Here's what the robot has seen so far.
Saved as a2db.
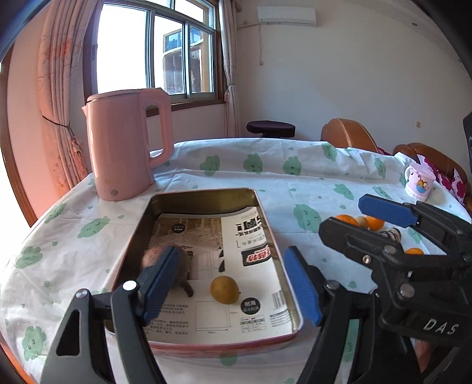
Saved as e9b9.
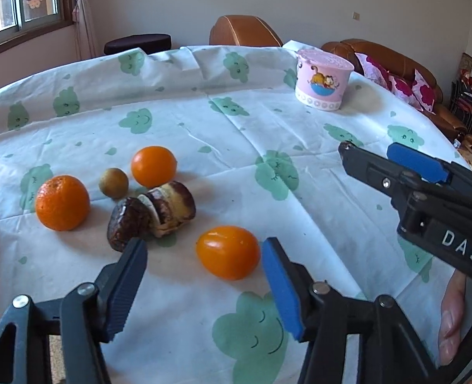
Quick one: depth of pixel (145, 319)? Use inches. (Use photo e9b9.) Depth: 4.8 inches.
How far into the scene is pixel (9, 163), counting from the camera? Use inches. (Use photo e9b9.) I'd estimate 7.5 inches.
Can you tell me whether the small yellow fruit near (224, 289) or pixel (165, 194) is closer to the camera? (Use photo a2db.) The closer one is the small yellow fruit near (224, 289).
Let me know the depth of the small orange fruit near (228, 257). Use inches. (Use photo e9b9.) It's 5.3 inches away.
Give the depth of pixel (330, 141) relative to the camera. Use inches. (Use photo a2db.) Its depth is about 61.0 inches.
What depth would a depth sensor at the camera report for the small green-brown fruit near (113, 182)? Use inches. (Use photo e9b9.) It's roughly 6.9 inches from the lens.
